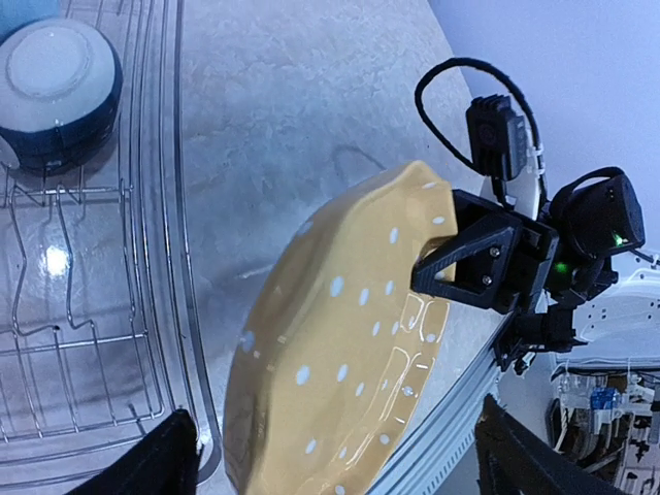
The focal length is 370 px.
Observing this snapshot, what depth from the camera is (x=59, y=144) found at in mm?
175

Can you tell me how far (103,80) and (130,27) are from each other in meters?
0.14

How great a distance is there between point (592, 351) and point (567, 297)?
2.123 feet

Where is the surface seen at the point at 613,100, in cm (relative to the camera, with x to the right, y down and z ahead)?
(54.4, -28.5, 51.4)

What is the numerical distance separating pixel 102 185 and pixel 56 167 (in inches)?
2.25

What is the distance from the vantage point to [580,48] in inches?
20.49

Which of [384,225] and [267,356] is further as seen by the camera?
[384,225]

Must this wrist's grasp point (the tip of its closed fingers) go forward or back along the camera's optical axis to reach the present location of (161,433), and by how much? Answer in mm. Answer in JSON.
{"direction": "back", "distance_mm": 17}

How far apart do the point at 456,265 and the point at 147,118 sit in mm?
279

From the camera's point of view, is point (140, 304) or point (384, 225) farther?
point (140, 304)

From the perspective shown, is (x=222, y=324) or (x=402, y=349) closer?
(x=402, y=349)

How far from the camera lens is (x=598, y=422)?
40.99 inches

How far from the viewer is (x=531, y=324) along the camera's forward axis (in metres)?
0.60

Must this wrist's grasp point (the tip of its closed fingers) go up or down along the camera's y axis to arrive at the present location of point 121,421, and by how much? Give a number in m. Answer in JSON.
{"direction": "down", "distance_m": 0.086}

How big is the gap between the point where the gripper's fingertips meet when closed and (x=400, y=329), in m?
0.12

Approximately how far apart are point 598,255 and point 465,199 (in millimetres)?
135

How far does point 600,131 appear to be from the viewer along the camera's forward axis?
0.56 metres

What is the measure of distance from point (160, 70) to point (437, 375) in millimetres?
501

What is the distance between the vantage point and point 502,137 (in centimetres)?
20.3

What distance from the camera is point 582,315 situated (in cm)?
52.2

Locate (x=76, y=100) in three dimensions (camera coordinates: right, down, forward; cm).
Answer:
(-15.4, -8.9, 17.0)

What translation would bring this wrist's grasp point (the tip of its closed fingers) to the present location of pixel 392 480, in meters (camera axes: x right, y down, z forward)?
(0.078, 0.249, 0.307)

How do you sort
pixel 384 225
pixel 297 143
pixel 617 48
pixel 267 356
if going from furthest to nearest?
1. pixel 617 48
2. pixel 297 143
3. pixel 384 225
4. pixel 267 356

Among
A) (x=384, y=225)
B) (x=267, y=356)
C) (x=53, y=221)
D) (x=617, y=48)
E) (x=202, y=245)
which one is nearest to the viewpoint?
(x=267, y=356)

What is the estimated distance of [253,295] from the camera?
1.066 feet

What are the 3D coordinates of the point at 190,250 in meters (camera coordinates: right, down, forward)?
(-0.119, 0.001, 0.293)

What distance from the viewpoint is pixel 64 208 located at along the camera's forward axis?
229 millimetres
